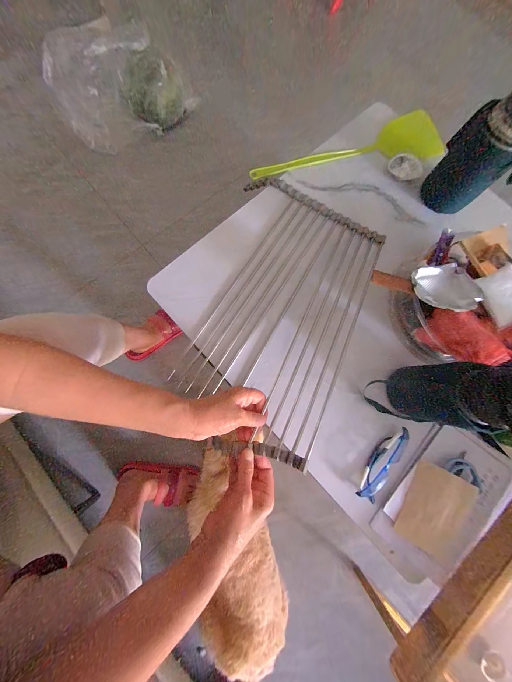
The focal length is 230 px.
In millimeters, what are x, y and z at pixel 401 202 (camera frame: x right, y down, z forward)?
(320, -305, 498)

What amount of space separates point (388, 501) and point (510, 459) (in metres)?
0.224

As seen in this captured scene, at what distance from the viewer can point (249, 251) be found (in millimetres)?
458

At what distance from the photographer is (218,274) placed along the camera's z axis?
449mm

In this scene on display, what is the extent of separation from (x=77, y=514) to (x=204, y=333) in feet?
2.239

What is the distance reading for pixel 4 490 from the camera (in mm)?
589

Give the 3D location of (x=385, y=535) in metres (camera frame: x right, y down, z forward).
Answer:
(0.217, 0.325, 0.378)

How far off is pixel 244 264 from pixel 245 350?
171 millimetres

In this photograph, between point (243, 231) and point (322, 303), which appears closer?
point (322, 303)

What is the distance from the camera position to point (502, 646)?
674 mm

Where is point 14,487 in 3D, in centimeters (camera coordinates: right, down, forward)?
(-64.0, 39.0, 60.1)

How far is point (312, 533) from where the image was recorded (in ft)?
2.328

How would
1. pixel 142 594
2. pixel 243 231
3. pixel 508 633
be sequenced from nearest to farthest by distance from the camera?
pixel 142 594 → pixel 243 231 → pixel 508 633

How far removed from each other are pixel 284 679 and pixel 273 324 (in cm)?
107.3

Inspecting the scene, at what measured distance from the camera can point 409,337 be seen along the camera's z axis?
428 millimetres

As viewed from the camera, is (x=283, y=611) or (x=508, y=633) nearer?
(x=283, y=611)

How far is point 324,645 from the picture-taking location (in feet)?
2.208

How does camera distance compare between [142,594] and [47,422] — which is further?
[47,422]

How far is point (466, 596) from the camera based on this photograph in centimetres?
33.9

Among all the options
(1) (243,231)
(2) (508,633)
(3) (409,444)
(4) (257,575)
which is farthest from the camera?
(2) (508,633)

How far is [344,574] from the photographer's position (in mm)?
696

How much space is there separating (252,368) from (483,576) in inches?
18.64

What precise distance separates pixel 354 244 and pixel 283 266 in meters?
0.154
